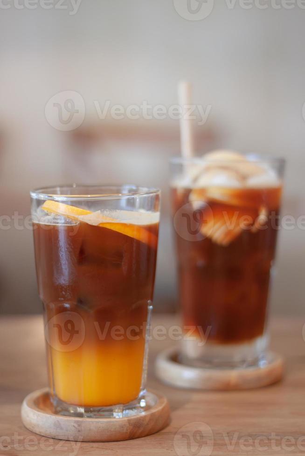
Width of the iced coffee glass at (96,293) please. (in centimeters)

approx. 7.0 centimeters

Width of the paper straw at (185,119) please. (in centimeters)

approx. 0.9 centimeters

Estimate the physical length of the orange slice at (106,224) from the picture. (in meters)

approx. 0.073 meters

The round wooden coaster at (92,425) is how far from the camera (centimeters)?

approx. 54.6 centimeters

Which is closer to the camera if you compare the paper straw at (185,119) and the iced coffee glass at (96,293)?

the iced coffee glass

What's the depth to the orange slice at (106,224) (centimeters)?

approx. 55.2 centimeters

